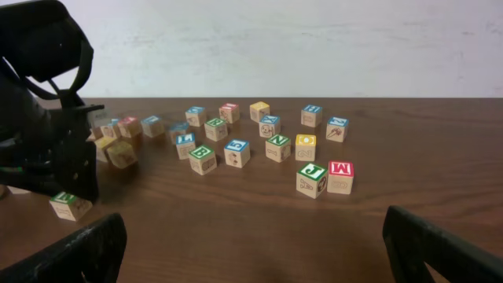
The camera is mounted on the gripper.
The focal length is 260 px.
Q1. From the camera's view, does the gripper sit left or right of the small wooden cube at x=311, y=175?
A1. left

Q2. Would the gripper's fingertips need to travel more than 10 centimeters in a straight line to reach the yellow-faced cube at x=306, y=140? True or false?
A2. true

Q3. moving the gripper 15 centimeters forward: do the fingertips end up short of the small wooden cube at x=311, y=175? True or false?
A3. true

